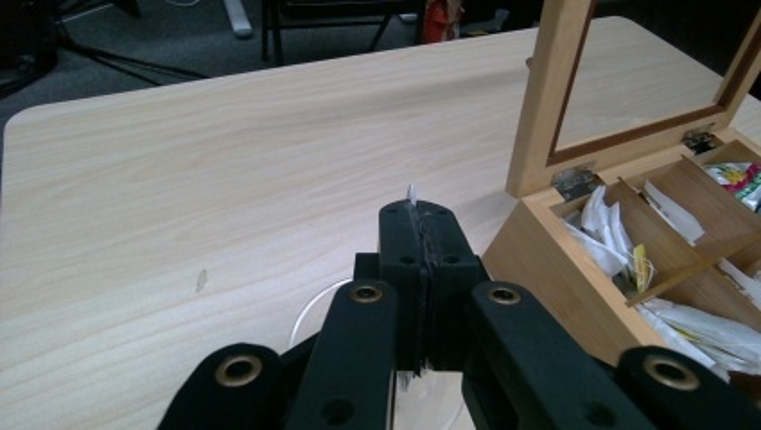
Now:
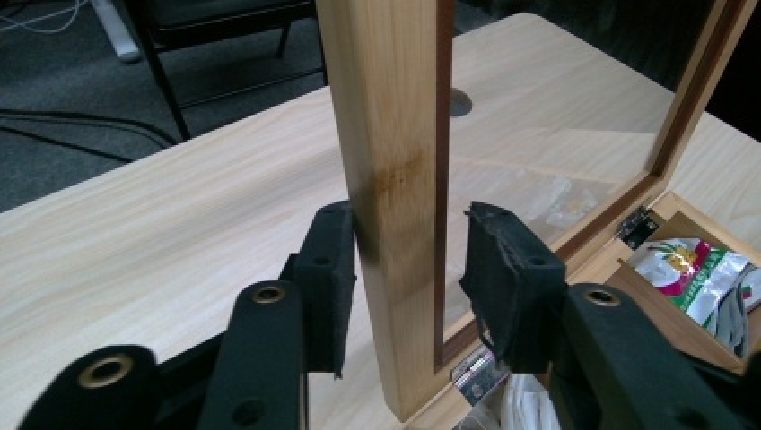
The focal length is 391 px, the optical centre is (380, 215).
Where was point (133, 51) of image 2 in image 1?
[247, 28]
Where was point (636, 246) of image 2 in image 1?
[697, 153]
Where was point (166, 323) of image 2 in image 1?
[328, 159]
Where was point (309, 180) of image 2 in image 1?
[432, 97]
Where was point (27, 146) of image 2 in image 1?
hidden
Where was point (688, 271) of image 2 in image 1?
[737, 183]
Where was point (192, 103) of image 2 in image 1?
hidden
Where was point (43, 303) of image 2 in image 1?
[248, 131]
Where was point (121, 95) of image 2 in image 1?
[230, 63]
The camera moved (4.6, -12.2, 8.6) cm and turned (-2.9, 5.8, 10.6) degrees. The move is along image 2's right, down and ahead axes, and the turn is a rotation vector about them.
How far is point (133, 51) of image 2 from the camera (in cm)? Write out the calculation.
Match in image 1: (247, 28)
Lens distortion: small
With the camera's turn undone = (247, 28) rotated by (2.9, -5.8, -10.6) degrees = (160, 28)
Disparity in x = 160 − 133 = 27 px
Pixels from centre = 160 − 380 = -220 px
Depth = (focal length × move right − pixels from centre × move ahead) / disparity = (391 × 4.6 − (-220) × 8.6) / 27 = (1798.6 − (-1892)) / 27 = 3690.6 / 27 = 136.7 cm
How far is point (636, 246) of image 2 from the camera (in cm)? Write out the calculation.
Match in image 1: (697, 153)
Lens distortion: small
With the camera's turn undone = (697, 153) rotated by (2.9, -5.8, -10.6) degrees = (623, 87)
Disparity in y = 87 − 246 = -159 px
Pixels from centre = 87 − 215 = -128 px
Depth = (focal length × move down − pixels from centre × move ahead) / disparity = (391 × (-12.2) − (-128) × 8.6) / (-159) = (-4770.2 − (-1100.8)) / (-159) = -3669.4 / (-159) = 23.1 cm
